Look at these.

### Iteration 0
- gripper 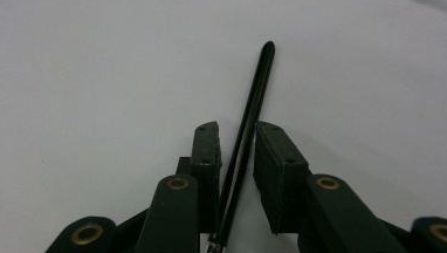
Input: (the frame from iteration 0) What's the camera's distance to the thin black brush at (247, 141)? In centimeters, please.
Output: 10.4 centimeters
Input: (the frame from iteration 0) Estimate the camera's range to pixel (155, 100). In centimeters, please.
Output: 12.7 centimeters

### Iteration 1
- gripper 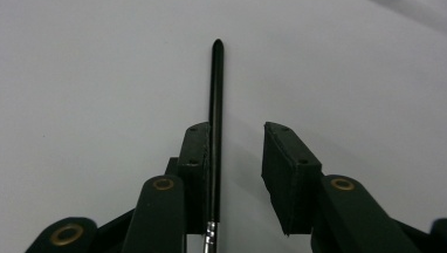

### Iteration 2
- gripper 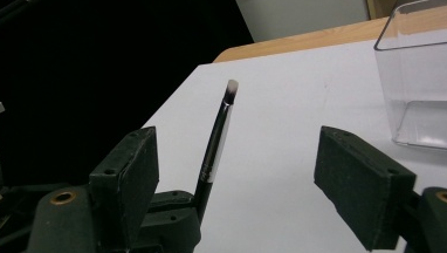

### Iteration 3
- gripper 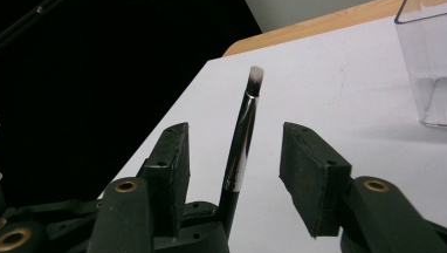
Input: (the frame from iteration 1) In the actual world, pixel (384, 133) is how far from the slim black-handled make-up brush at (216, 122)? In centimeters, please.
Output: 8.8 centimeters

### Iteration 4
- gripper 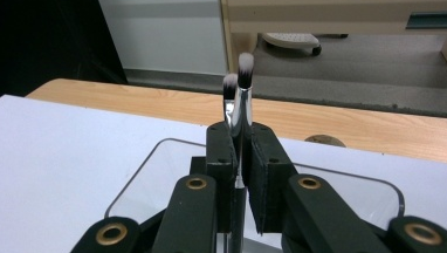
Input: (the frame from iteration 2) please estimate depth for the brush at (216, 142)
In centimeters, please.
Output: 11.4 centimeters
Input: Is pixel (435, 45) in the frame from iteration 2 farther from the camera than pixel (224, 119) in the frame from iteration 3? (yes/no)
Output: no
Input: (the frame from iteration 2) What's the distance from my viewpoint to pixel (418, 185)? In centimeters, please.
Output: 20.0 centimeters
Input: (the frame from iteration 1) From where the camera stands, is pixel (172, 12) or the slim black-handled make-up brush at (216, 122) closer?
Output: the slim black-handled make-up brush at (216, 122)
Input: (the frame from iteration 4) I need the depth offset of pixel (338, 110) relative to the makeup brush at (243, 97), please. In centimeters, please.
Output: 25.4 centimeters
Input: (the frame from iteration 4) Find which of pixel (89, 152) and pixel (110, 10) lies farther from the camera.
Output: pixel (110, 10)
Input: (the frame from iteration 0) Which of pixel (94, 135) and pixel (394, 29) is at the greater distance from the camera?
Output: pixel (394, 29)
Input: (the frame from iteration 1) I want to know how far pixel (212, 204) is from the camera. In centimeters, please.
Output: 11.7 centimeters
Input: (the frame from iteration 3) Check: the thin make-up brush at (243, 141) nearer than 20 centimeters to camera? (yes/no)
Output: yes
